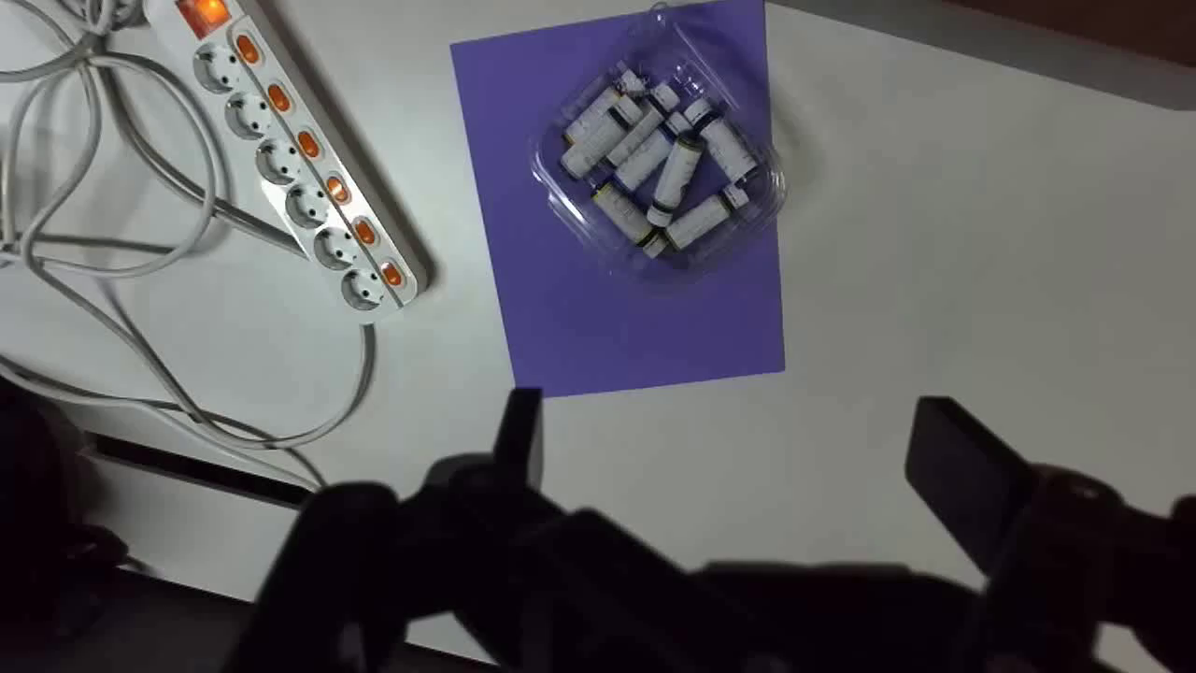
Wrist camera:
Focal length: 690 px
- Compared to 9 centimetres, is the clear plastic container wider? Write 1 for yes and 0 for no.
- 1
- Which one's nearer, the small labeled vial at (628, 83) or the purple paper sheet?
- the small labeled vial
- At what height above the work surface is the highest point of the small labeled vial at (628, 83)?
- approx. 3 centimetres
